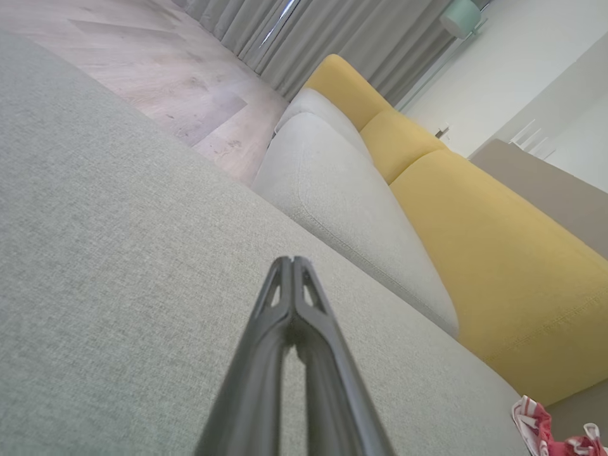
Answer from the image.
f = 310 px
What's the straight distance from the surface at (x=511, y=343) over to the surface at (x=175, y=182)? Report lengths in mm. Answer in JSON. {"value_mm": 803}
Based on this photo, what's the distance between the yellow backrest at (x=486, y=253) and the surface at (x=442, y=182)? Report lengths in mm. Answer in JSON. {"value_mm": 492}
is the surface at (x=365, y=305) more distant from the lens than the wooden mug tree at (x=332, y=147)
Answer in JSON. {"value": null}
